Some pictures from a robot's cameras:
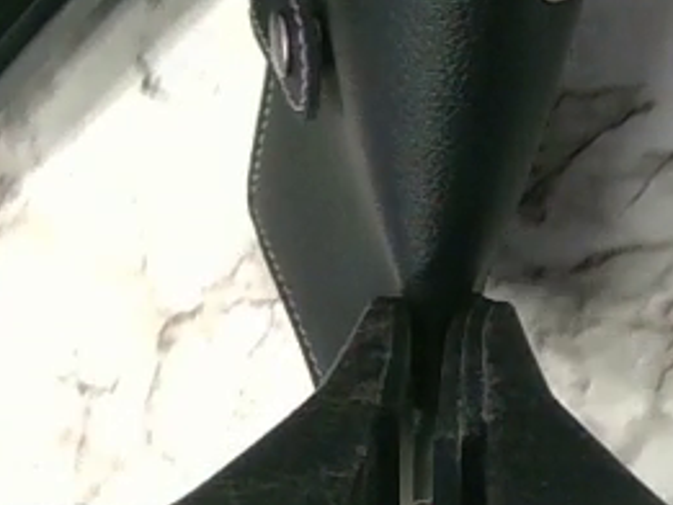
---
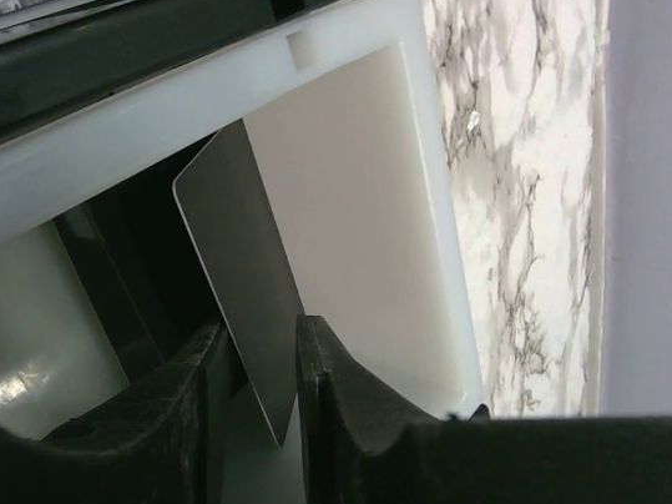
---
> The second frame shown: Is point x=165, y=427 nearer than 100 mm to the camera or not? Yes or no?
Yes
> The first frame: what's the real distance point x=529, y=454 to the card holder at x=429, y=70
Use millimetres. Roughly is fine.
From point x=529, y=454 to the card holder at x=429, y=70 it is 49 mm.
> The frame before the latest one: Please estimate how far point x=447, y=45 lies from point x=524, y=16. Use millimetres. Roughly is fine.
The distance from point x=447, y=45 to point x=524, y=16 is 9 mm.
